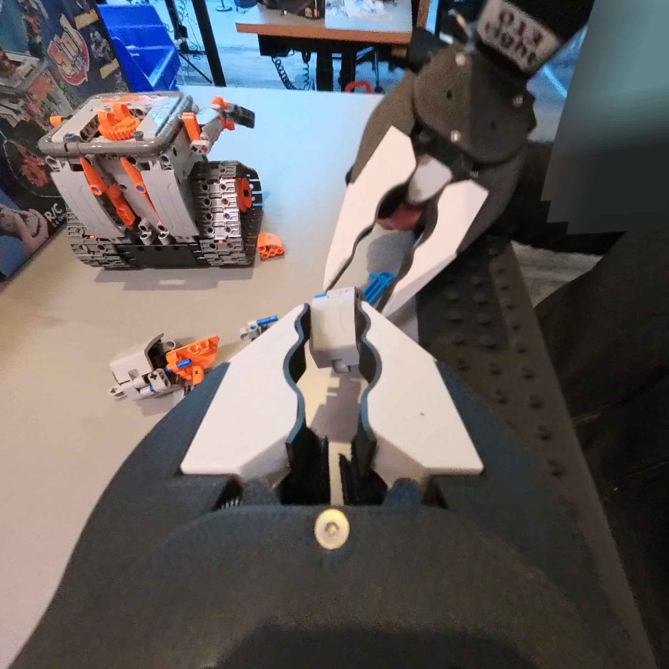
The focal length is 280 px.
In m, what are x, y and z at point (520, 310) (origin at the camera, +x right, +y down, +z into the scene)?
(0.158, -0.021, 0.238)

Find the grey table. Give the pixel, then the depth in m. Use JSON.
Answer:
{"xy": [307, 145], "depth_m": 0.429}

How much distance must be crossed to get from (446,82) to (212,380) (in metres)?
0.202

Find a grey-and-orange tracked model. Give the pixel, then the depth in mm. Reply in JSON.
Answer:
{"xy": [145, 181], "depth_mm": 207}

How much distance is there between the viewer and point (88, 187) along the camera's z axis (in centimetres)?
20.9

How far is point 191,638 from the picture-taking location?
1.50 inches

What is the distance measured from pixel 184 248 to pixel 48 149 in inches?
3.91

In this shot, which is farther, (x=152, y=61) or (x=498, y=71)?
(x=152, y=61)

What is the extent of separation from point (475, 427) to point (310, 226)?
11.88 inches

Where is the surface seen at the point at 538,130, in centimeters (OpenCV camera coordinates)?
(143.7, -143.5, 197.7)

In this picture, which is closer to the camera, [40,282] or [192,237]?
[192,237]

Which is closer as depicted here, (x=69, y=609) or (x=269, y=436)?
(x=69, y=609)

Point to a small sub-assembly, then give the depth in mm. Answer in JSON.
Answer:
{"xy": [163, 365], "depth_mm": 202}

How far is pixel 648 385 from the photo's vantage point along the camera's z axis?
16.6 centimetres

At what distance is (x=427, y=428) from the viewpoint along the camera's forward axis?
72 mm

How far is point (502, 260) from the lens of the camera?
10.69 inches

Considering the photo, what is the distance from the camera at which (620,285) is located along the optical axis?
8.15 inches

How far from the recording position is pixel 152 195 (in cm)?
21.4

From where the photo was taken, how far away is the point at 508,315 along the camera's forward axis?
234 millimetres

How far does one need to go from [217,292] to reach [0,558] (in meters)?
0.217
